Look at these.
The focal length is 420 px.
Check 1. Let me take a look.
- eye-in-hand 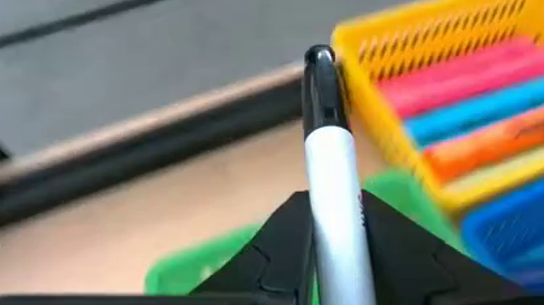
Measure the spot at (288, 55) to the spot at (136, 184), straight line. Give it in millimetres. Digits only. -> 1271
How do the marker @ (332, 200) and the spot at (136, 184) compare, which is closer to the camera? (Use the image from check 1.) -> marker @ (332, 200)
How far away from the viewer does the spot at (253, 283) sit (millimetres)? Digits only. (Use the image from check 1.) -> 62
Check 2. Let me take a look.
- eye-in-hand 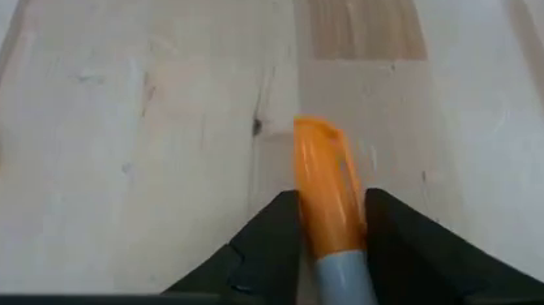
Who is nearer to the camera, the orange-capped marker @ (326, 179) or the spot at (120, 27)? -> orange-capped marker @ (326, 179)
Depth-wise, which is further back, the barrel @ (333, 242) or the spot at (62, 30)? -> spot at (62, 30)
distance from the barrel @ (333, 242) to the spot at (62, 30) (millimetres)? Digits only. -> 84
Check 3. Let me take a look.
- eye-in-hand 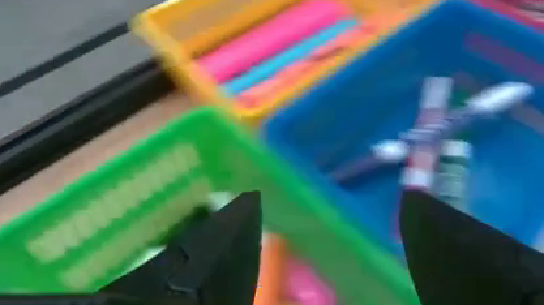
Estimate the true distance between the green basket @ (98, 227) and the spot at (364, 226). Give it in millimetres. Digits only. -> 117
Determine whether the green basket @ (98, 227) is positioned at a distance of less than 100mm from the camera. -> nope
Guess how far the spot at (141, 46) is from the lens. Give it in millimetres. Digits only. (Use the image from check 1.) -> 1539
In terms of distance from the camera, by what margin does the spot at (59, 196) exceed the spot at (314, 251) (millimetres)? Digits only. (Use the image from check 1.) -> 147
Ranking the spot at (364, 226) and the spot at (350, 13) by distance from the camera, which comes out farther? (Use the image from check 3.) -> spot at (350, 13)
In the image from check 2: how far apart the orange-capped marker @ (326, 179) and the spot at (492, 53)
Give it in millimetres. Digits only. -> 58
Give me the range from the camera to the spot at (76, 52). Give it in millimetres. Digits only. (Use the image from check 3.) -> 1717
